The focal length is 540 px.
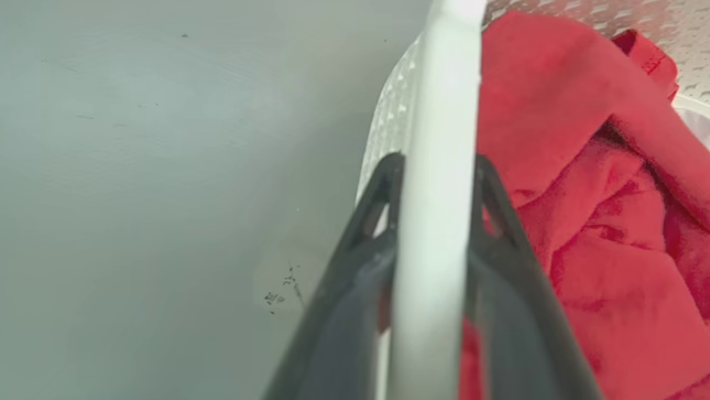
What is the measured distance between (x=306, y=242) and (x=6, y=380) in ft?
0.645

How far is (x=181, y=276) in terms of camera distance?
0.378m

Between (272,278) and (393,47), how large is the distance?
0.619ft

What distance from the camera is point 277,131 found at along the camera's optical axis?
38.7cm

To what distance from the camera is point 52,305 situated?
0.363m

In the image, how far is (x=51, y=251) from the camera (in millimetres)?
362

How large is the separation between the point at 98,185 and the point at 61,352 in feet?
0.346

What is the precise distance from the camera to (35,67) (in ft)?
1.170

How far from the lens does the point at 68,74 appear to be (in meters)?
0.361

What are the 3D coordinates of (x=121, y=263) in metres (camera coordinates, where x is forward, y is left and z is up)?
(0.370, 0.148, -0.040)

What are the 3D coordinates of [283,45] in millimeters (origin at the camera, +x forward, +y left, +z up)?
(386, 51, 110)

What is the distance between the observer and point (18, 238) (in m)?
0.358

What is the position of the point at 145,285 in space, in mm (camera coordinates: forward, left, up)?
(374, 134, -55)

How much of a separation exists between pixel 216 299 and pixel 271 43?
0.591 feet

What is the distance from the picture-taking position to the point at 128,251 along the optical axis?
1.216 feet

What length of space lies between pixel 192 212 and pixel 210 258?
0.110 feet

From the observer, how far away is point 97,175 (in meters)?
0.365

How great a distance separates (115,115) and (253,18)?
0.112 meters
